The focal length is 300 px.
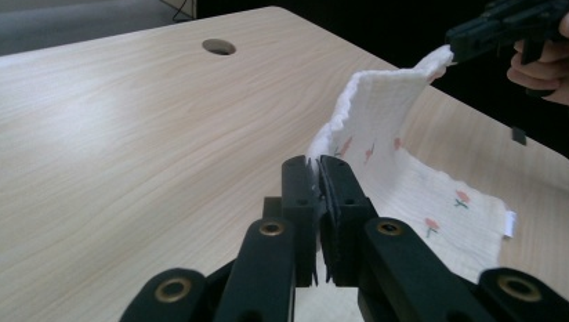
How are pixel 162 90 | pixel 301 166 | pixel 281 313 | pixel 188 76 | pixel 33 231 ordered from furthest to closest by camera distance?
pixel 188 76
pixel 162 90
pixel 33 231
pixel 301 166
pixel 281 313

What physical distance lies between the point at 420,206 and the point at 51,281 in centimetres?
31.1

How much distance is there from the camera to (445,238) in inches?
11.16

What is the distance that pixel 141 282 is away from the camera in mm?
196

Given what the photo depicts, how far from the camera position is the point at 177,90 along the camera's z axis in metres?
0.347

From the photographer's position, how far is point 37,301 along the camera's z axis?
0.574 feet

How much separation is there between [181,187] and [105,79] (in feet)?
0.574

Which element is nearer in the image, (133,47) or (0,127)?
(0,127)

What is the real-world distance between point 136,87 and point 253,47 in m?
0.202

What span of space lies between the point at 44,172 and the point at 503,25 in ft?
1.299

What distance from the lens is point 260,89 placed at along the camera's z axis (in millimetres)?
391

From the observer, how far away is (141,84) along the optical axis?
338 mm

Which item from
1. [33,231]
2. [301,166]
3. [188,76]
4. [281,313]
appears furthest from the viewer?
[188,76]

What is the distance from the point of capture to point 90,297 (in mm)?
183

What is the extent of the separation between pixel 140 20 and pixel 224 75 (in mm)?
1601

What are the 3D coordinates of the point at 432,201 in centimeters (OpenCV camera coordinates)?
(15.8, 4.3, 31.8)

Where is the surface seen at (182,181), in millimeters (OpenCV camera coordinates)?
(-88, 18, 260)

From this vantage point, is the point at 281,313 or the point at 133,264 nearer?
the point at 281,313

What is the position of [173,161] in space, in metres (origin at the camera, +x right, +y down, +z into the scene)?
(-0.101, 0.000, 0.273)

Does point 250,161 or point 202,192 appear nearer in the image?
point 202,192

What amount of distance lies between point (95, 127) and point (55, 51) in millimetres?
142

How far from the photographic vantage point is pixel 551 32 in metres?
0.255

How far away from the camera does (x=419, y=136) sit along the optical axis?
40.3 centimetres
